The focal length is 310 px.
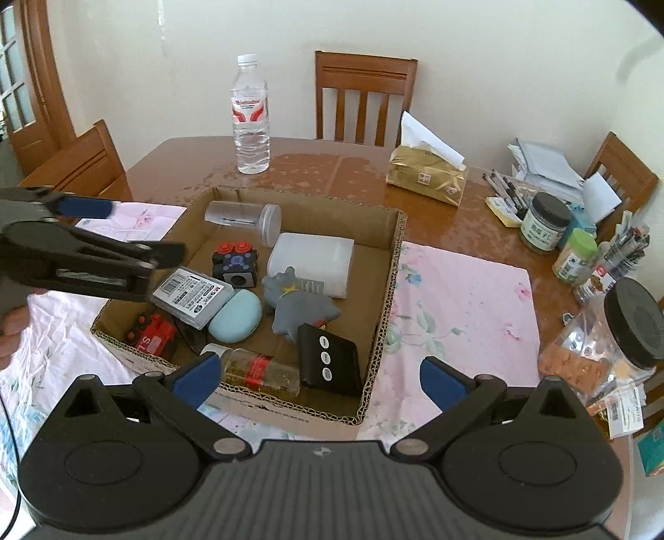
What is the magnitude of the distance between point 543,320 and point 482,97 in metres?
1.06

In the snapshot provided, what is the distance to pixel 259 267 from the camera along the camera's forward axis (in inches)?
14.36

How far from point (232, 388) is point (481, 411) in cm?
17.0

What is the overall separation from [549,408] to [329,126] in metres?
1.29

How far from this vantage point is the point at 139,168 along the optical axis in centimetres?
58.6

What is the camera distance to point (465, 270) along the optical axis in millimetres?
379

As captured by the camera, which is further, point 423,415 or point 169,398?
point 423,415

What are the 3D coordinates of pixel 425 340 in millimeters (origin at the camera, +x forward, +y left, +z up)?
(313, -110, -59)

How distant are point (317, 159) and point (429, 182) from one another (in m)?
0.23

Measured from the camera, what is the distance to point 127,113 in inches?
50.30

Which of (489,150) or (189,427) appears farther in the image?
(489,150)

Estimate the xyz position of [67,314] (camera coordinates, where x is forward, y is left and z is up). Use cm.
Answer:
(32.1, 35.5, -4.1)

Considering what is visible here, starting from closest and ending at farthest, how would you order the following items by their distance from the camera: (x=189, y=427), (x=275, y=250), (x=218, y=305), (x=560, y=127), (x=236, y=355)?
(x=189, y=427) < (x=236, y=355) < (x=218, y=305) < (x=275, y=250) < (x=560, y=127)

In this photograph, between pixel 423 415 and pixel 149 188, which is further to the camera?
pixel 149 188

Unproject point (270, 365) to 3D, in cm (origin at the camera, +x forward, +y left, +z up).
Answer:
(23.5, 4.0, -6.3)

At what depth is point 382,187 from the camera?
1.663 feet

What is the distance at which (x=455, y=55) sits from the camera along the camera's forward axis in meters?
0.85

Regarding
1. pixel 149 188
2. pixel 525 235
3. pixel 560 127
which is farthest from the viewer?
pixel 560 127

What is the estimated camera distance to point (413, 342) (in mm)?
312

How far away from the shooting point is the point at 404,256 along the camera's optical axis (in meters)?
0.39

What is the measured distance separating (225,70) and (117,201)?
0.97m

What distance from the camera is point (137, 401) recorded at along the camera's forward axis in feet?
0.24

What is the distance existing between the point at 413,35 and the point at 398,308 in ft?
3.62
